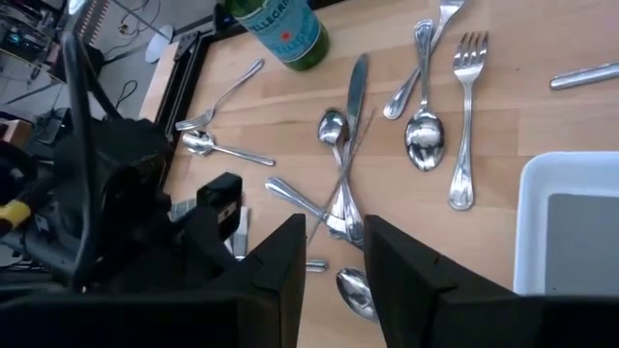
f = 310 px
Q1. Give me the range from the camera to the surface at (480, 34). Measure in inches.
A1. It's 12.8 inches away.

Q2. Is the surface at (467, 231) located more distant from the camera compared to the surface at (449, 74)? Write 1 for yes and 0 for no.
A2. 0

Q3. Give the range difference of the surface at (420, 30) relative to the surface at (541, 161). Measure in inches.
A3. 5.5 inches behind.

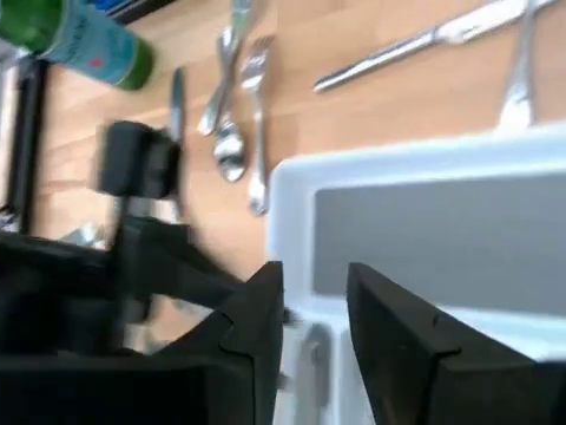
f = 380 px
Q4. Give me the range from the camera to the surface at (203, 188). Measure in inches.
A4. It's 17.2 inches away.

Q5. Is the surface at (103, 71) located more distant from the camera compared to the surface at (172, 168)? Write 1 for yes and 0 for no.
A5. 1

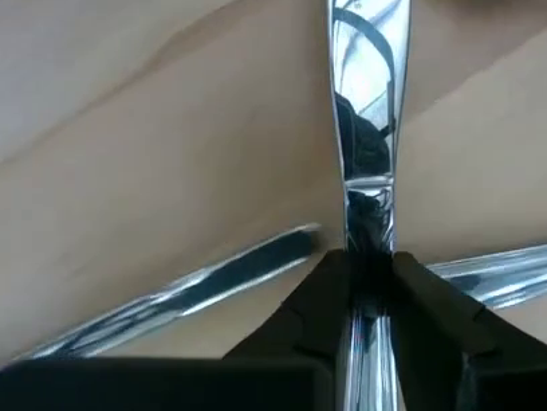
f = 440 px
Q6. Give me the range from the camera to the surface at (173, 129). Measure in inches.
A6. It's 4.6 inches away.

